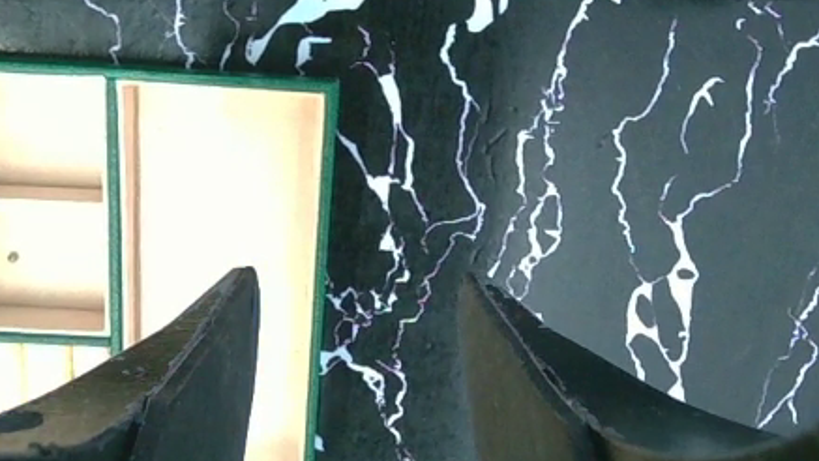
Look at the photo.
In gripper-forward terms, how far away is the point at (313, 353) from the tips?
roughly 3.4 centimeters
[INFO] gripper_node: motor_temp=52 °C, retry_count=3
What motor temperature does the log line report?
52 °C
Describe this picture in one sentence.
Two dark gripper fingers reach over a black surface with white veins, beside a pale, divided tray-like object with green edges.
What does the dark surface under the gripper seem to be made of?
It looks like marble or a marble-effect material.
How big is the sideways gap from the hand to the point at (313, 353), and which way?
left: 1.5 centimeters
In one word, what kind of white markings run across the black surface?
Veins
